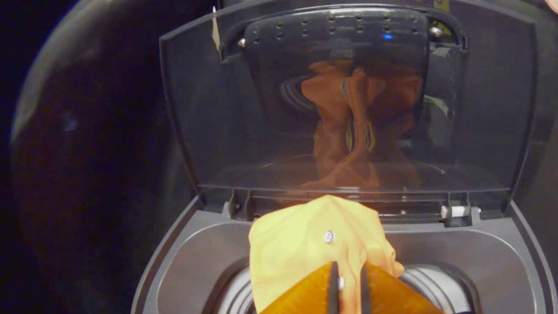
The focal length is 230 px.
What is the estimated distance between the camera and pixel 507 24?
7.8 cm

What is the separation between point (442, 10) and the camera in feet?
0.330

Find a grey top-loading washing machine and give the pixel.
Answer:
(178,281)

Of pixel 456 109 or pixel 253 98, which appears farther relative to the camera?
pixel 253 98

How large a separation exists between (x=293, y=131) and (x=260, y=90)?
0.166 ft

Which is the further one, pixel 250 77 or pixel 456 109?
pixel 250 77

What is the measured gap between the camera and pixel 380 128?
17.2 cm

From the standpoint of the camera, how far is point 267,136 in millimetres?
215

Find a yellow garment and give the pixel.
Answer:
(311, 242)

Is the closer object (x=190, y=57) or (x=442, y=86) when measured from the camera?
(x=442, y=86)

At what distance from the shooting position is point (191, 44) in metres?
0.182

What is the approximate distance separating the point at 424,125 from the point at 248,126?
15.5 centimetres

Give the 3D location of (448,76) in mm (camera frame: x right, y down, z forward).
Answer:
(118, -73, 126)

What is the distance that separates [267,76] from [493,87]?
18.1cm

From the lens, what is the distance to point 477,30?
96mm

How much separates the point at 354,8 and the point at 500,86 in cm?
13.2

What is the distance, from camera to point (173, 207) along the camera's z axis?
0.350 metres

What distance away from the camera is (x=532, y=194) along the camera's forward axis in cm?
12.6

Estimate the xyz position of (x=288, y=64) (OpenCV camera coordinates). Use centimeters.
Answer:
(0.2, -8.0, 16.4)
